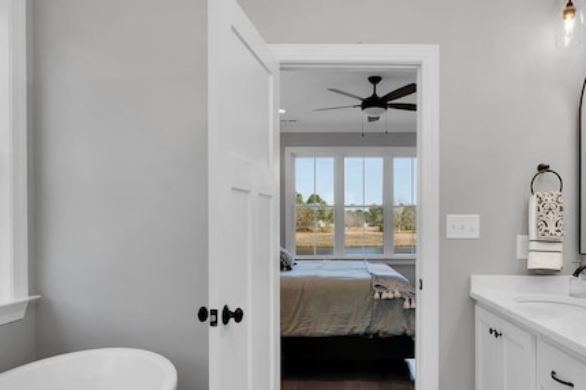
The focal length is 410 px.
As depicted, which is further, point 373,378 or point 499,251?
point 373,378

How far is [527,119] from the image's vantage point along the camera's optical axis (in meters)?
2.00

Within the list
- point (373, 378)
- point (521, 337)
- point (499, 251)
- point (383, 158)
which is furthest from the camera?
point (383, 158)

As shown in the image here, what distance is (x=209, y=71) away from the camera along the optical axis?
137cm

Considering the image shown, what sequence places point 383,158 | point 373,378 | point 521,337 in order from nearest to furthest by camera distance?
point 521,337
point 373,378
point 383,158

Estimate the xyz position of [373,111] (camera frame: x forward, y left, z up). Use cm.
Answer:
(405, -80, 81)

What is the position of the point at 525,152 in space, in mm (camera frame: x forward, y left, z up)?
(1992, -1180, 219)

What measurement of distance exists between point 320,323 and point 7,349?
77.3 inches

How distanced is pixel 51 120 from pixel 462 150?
2058 millimetres

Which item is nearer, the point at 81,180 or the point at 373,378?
the point at 81,180

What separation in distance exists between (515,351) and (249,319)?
1040mm

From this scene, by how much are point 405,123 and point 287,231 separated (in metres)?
2.21

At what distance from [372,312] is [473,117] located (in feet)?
5.92

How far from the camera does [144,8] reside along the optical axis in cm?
223

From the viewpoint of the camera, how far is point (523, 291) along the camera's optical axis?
1.93m

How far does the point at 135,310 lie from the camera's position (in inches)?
85.2

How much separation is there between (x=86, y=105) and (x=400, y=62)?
1.58 m

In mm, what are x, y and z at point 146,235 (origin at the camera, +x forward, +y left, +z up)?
(2175, 717, -209)

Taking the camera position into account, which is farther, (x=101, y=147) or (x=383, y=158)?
(x=383, y=158)

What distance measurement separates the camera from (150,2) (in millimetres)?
2233

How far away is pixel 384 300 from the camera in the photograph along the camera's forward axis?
10.6 feet

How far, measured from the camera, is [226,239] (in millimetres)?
1382

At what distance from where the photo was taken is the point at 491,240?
6.53ft
